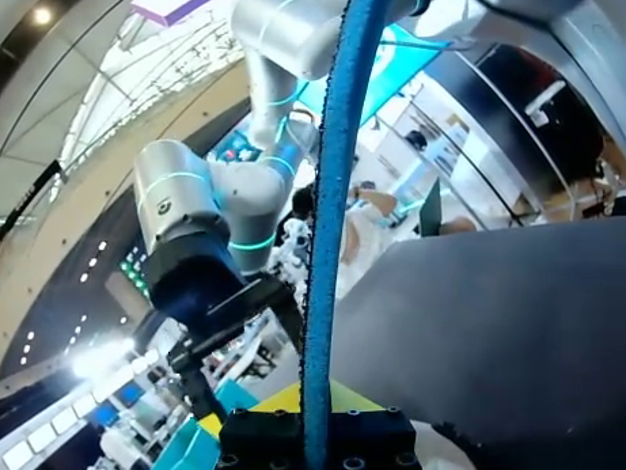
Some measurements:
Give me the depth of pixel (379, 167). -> 485.6 centimetres.
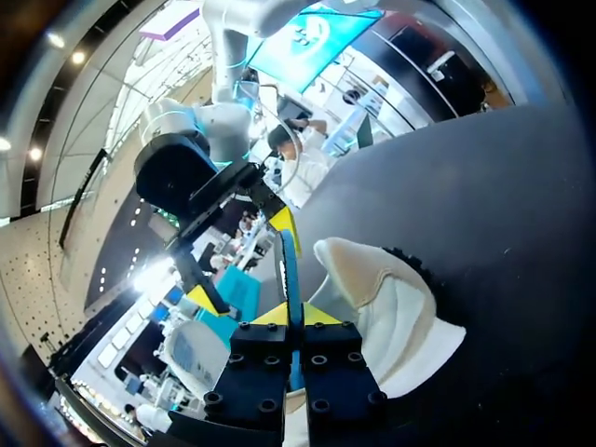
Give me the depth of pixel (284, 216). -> 16.2 centimetres.
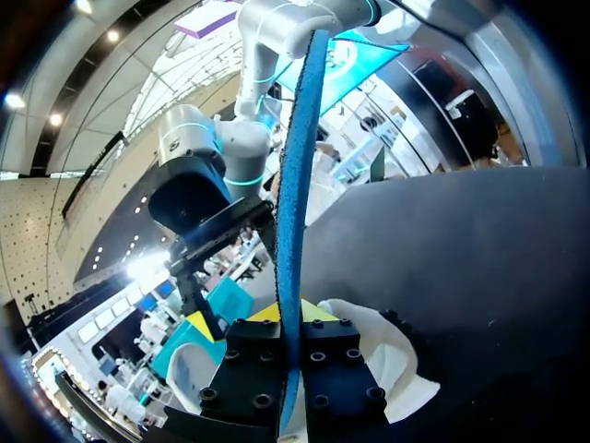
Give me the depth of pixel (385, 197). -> 49.0 centimetres.
